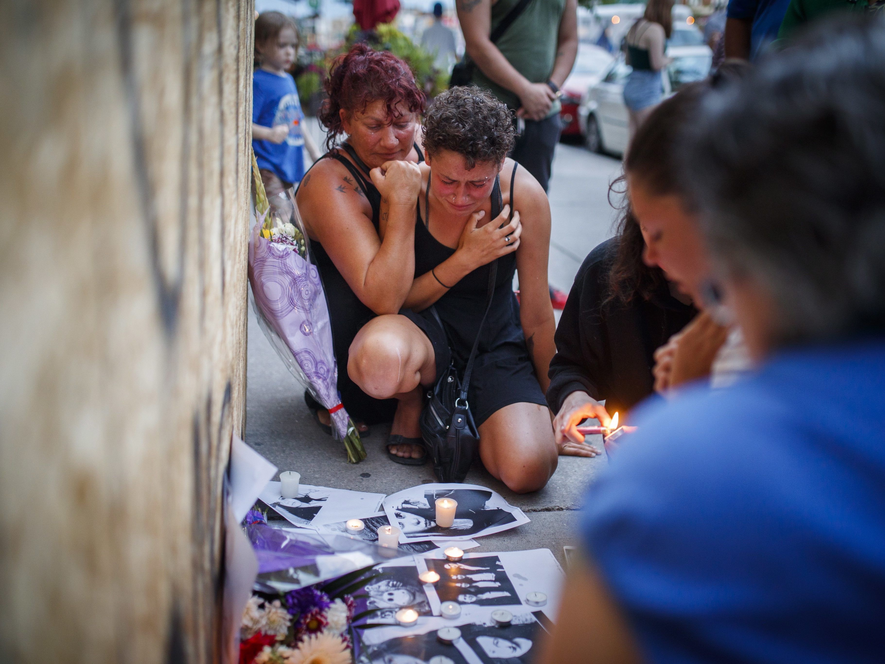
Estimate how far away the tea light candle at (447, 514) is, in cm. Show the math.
Edge pixels: (446, 498), (446, 527)
Physical span ≈ 8.5 cm
Apparent span = 527 - 498 = 29 px
Focal length ≈ 720 px
Depth = focal length · physical span / apparent span = 720 · 8.5 / 29 = 211.0 cm
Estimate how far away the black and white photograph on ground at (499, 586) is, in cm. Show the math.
Edge pixels: (423, 586), (562, 586)
Physical span ≈ 35.0 cm
Apparent span = 562 - 423 = 139 px
Depth = focal length · physical span / apparent span = 720 · 35.0 / 139 = 181.3 cm
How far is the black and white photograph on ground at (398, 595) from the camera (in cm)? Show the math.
Edge pixels: (356, 609), (431, 609)
Physical span ≈ 17.6 cm
Apparent span = 431 - 356 = 75 px
Depth = focal length · physical span / apparent span = 720 · 17.6 / 75 = 169.0 cm
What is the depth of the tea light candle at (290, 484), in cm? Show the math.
Edge pixels: (290, 470), (290, 498)
Physical span ≈ 8.2 cm
Apparent span = 498 - 470 = 28 px
Depth = focal length · physical span / apparent span = 720 · 8.2 / 28 = 210.9 cm
